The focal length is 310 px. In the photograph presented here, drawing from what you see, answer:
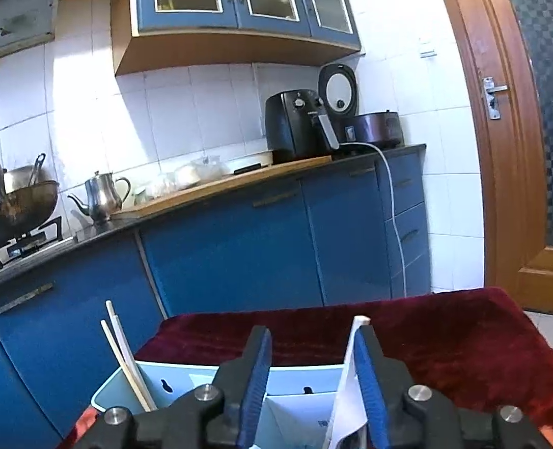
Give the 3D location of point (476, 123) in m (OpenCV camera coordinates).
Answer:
(0.806, -0.441, 1.052)

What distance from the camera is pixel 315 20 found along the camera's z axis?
1.149 m

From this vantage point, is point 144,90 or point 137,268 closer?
point 137,268

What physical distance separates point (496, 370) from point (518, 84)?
1.180 m

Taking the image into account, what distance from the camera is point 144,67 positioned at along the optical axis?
1.011 m

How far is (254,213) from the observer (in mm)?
781

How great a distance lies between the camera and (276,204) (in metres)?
0.823

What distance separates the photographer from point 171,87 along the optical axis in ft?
3.670

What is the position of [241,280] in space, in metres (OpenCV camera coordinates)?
(-0.088, 0.136, 0.759)

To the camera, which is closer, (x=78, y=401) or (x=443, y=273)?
(x=78, y=401)

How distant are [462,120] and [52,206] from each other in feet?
4.890

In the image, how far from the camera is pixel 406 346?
322 millimetres

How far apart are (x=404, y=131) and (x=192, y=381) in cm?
144.2

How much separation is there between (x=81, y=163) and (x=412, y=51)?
1.426 m

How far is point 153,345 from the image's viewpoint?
1.493 feet

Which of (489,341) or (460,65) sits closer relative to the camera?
(489,341)

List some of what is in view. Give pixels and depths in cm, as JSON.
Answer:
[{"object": "white fork", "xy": [347, 407], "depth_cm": 14.2}]

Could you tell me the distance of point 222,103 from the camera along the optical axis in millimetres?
1260
